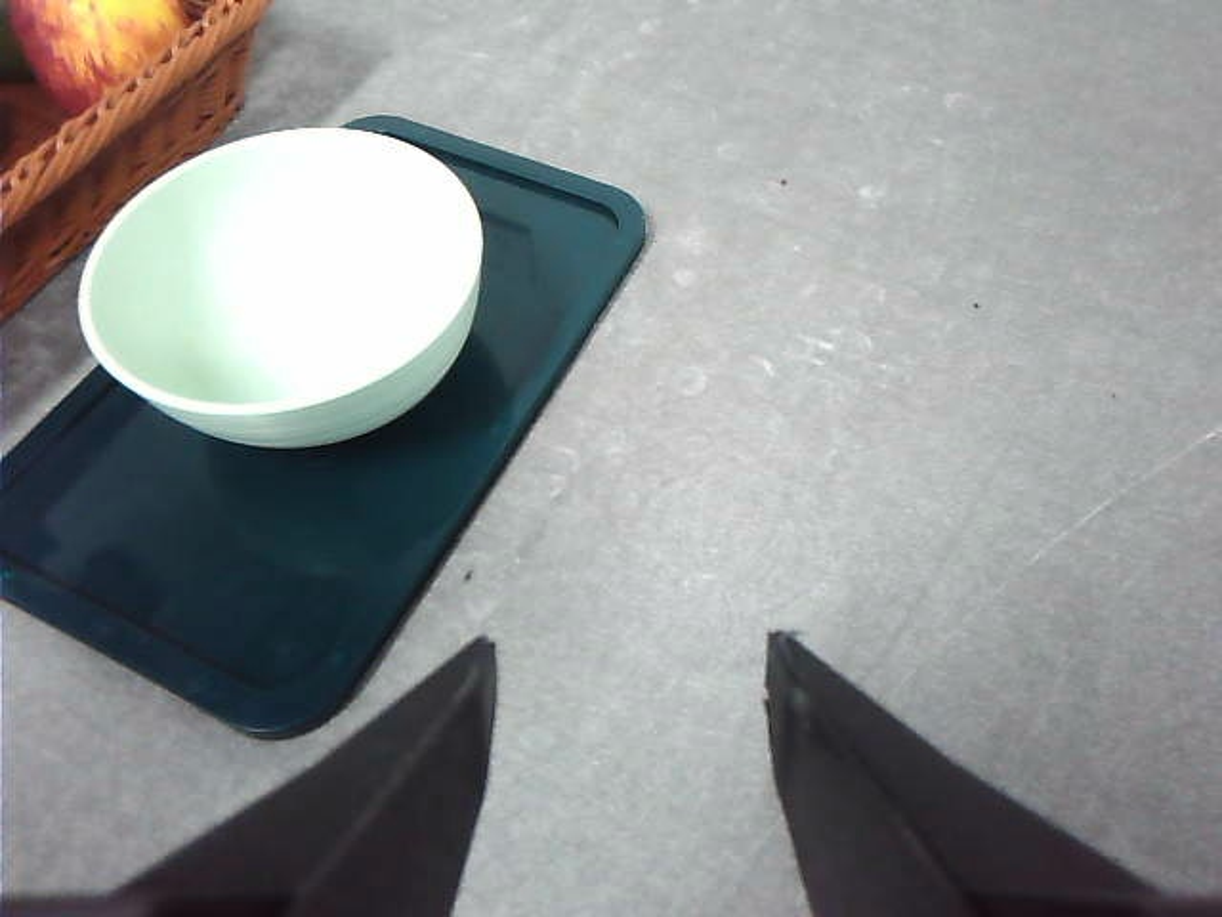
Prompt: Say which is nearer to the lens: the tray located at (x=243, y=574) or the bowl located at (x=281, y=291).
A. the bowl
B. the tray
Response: B. the tray

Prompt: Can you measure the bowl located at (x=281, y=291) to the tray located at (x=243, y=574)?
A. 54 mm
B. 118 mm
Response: B. 118 mm

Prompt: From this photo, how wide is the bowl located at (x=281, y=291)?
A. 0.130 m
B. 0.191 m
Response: A. 0.130 m

